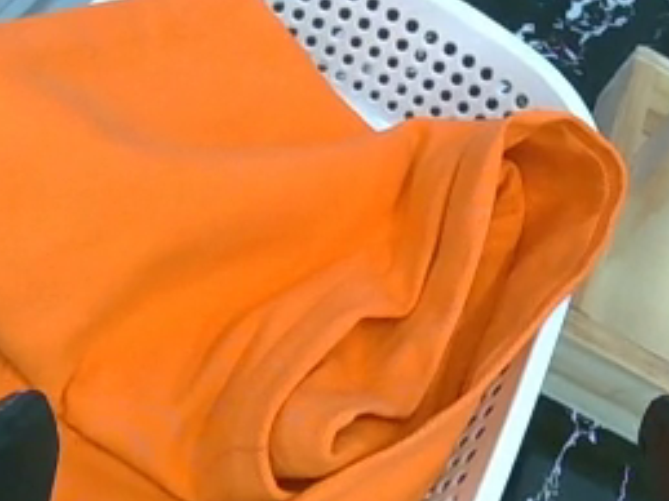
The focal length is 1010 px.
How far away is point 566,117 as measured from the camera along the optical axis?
43.6 cm

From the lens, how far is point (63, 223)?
365 mm

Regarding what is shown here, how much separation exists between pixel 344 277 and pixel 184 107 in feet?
0.350

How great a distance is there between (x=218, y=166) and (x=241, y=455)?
0.119 m

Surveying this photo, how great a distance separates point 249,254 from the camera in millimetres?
419

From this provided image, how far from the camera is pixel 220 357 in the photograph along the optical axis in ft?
1.277

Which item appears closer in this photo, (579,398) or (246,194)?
(246,194)

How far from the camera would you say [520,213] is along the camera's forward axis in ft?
1.525

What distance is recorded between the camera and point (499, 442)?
382 millimetres

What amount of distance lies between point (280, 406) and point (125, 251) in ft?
0.280

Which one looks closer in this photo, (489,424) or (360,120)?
(489,424)

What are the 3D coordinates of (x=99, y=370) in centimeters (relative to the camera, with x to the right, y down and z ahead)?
(-8.9, 4.6, 38.3)

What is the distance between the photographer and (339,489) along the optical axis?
0.344 metres

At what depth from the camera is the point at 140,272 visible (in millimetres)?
385

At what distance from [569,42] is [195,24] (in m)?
0.310

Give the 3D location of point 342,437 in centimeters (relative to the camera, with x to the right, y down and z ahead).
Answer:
(0.3, 6.5, 34.9)

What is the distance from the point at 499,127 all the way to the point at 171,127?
13.9cm

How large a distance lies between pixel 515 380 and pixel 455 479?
47 mm

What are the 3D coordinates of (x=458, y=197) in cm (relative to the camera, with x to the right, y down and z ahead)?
(5.3, -2.2, 42.8)

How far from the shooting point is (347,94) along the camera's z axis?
0.570m

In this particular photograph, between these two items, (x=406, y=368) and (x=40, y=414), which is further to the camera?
(x=406, y=368)

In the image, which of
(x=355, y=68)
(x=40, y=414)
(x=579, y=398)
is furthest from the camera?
(x=355, y=68)

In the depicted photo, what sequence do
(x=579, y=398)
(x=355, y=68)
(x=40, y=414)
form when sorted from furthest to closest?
1. (x=355, y=68)
2. (x=579, y=398)
3. (x=40, y=414)
